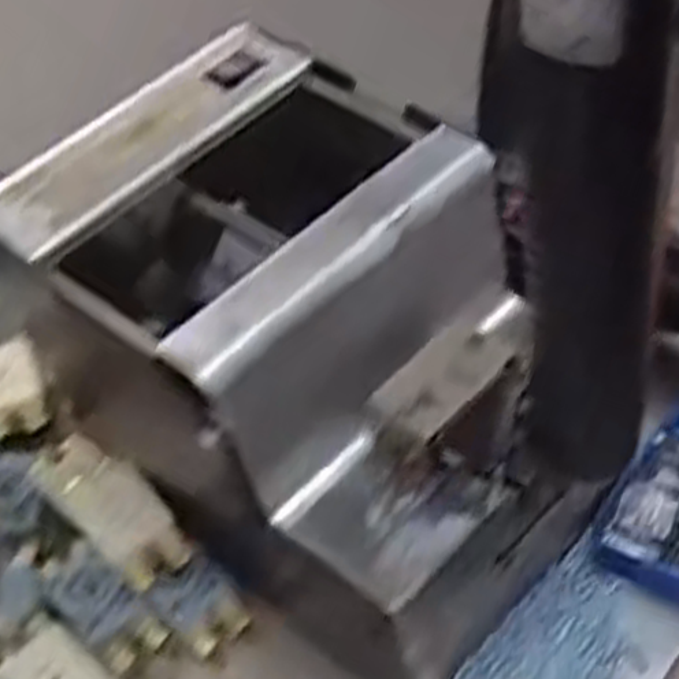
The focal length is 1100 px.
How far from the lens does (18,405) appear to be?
1.584 ft

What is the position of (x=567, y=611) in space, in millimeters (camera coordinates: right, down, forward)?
(84, 101, 391)

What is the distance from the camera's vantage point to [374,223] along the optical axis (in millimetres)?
338

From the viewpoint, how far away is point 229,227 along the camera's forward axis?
37.4 centimetres

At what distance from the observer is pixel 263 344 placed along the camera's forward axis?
1.018ft

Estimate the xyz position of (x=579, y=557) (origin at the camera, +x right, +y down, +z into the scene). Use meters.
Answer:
(0.091, 0.083, 0.403)

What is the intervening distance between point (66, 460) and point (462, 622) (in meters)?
0.181

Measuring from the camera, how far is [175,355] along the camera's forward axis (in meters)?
0.313

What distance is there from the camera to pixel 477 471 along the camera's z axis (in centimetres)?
34.7

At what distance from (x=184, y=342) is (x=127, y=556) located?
128 mm

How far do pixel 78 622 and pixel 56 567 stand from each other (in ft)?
0.107

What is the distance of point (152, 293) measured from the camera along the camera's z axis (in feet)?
1.417

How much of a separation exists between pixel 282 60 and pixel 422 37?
139mm

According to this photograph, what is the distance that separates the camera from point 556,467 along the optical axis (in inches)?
13.69

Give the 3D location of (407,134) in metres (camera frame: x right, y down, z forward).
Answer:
(0.024, -0.067, 0.375)

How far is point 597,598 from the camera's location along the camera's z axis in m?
0.393
